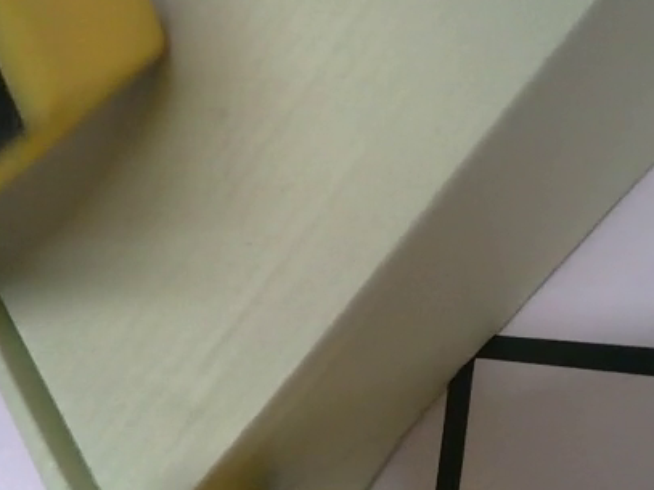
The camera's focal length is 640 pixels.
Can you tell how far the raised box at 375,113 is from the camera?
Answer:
roughly 77 mm
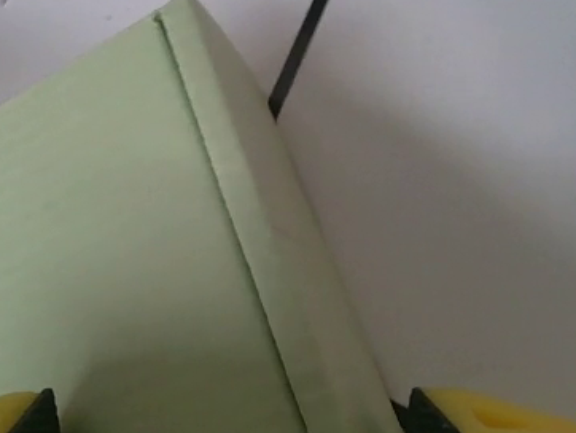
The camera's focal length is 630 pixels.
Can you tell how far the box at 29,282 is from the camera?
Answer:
roughly 102 mm
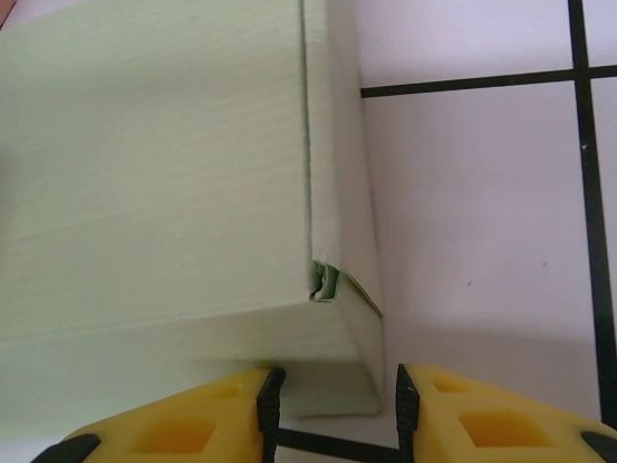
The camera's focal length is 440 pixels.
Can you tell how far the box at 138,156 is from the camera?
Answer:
roughly 103 mm
